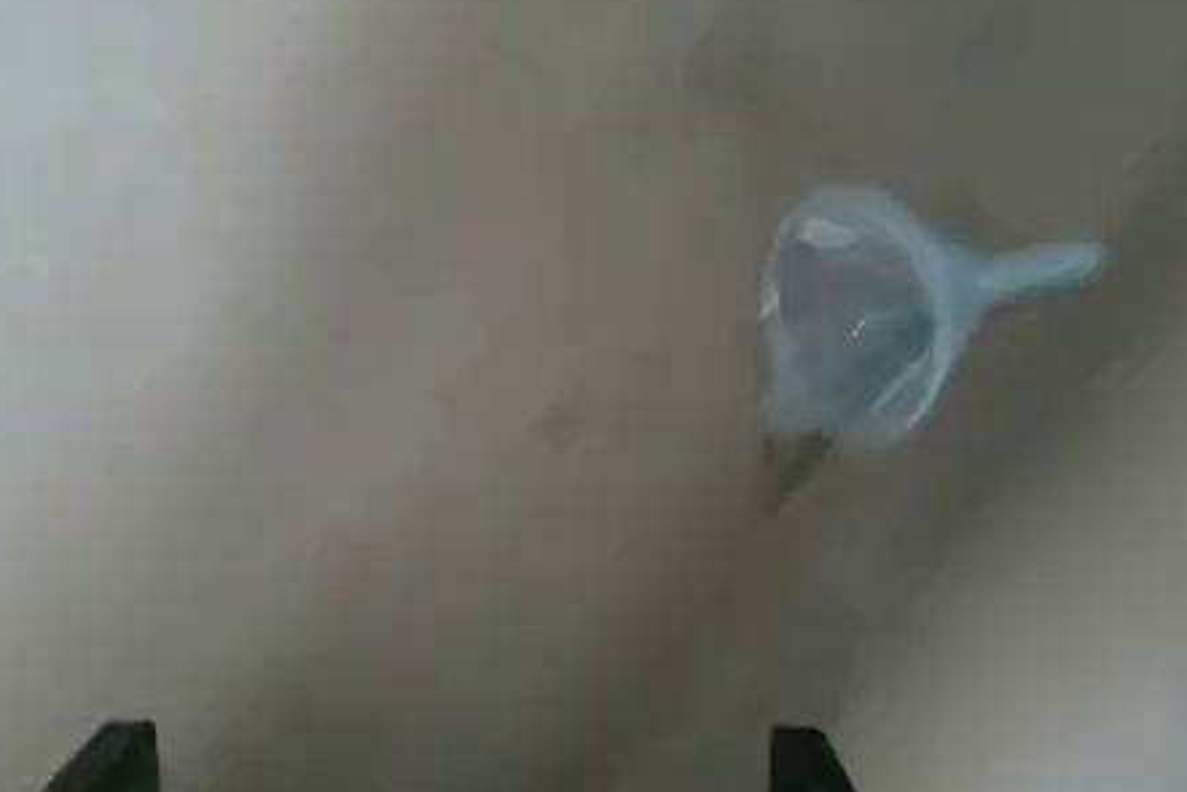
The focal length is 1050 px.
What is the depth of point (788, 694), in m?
0.484
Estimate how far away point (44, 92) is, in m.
0.345
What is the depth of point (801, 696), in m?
0.486
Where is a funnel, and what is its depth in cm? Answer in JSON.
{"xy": [871, 310], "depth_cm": 41.2}
